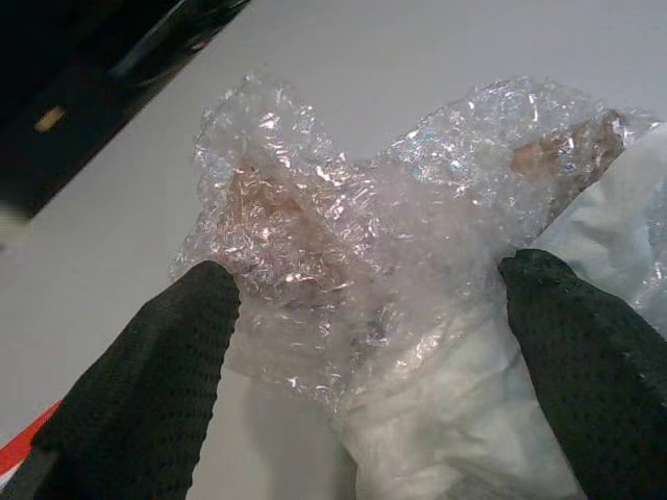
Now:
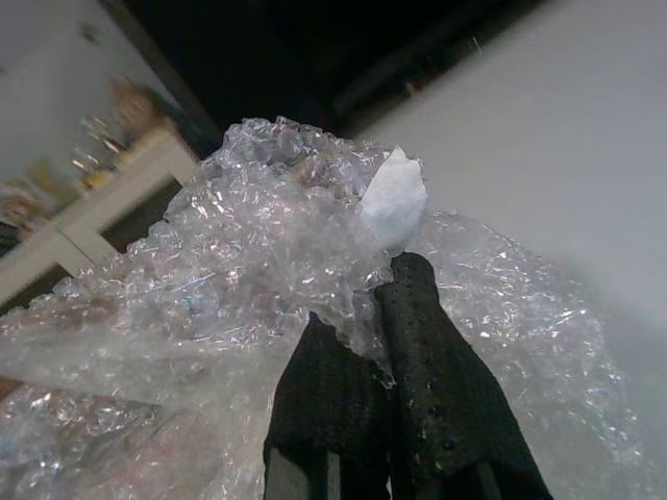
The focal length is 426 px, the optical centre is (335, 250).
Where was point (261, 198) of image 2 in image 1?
moved
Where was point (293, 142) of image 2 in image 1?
moved
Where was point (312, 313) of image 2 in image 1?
moved
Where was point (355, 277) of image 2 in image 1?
moved
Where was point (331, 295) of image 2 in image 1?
moved
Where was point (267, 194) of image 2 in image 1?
moved
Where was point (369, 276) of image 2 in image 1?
moved
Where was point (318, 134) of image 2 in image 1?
moved
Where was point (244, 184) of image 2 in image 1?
moved
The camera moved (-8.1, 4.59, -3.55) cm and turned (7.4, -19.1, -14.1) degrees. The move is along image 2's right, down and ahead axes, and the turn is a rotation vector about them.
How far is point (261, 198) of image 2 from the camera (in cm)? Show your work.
Same point in image 1: it moved, so can't triangulate
Estimated depth ≈ 10.7 cm
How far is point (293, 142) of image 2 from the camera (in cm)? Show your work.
Same point in image 1: it moved, so can't triangulate
Estimated depth ≈ 11.8 cm
